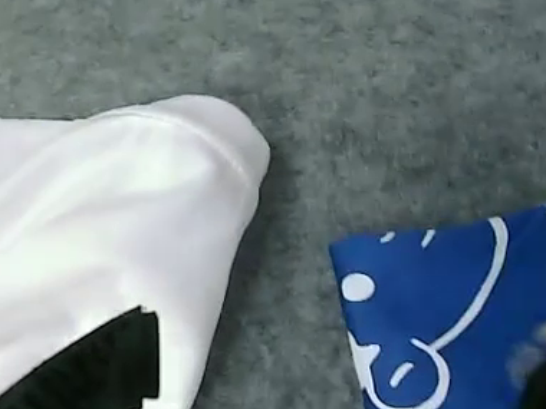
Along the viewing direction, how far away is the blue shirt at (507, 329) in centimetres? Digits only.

22.9

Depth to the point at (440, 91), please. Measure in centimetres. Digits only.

26.3

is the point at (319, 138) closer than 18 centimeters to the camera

no

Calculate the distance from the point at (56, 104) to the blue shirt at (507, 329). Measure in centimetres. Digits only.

19.2

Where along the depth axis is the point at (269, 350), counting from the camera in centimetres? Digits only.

24.6

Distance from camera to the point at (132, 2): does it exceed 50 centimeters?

no

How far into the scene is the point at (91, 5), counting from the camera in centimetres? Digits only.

27.3

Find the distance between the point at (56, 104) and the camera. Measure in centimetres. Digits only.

26.7

